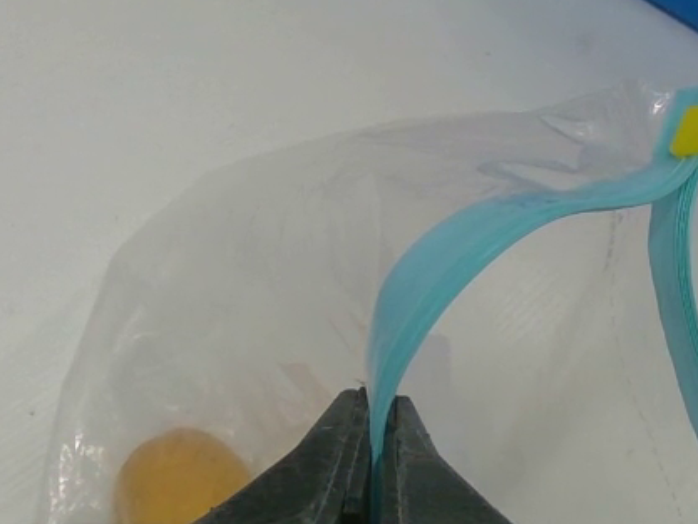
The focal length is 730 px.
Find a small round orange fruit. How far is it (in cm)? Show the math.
Pixel: (179, 474)
Edges: (115, 518), (225, 444)
Size in pixels = sqrt((225 - 115)**2 + (518 - 444)**2) = 133 px
True size ~ 5.5 cm
Depth = focal length * true size / size in pixels = 730 * 5.5 / 133 = 30.2 cm
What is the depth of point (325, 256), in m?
0.38
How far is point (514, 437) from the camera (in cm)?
35.9
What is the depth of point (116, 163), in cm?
39.3
